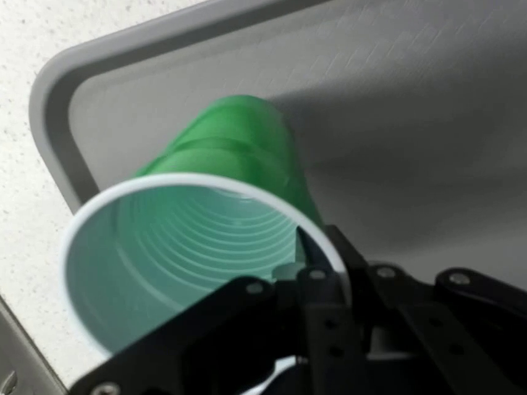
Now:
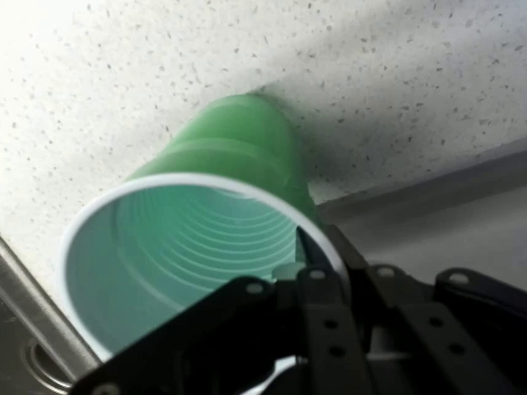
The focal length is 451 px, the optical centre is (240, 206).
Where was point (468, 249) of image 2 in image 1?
[278, 91]
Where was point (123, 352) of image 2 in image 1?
on the gripper
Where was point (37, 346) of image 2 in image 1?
out of view
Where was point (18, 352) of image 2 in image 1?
out of view
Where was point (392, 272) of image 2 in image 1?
on the gripper
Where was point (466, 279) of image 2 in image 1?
on the gripper
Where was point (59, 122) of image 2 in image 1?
out of view
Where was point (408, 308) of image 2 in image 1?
on the gripper
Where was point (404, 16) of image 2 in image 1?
out of view
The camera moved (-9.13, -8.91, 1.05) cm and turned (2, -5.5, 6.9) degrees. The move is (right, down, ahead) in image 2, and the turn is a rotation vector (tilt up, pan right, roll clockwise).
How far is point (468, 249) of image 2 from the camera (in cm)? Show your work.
In image 1: (278, 91)
Lens distortion: small
Without the rotation = (278, 91) rotated by (-2, 5.5, -6.9) degrees = (308, 100)
Parallax in x = 308 - 468 = -160 px
Pixels from centre = 308 - 240 = 68 px
Depth = (focal length × move right - pixels from centre × move ahead) / parallax = (451 × (-9.13) - 68 × 1.05) / (-160) = (-4117.63 - 71.4) / (-160) = -4189.03 / (-160) = 26.2 cm
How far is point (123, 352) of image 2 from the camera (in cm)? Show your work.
In image 1: it moves with the camera, so can't triangulate
Estimated depth ≈ 9.6 cm
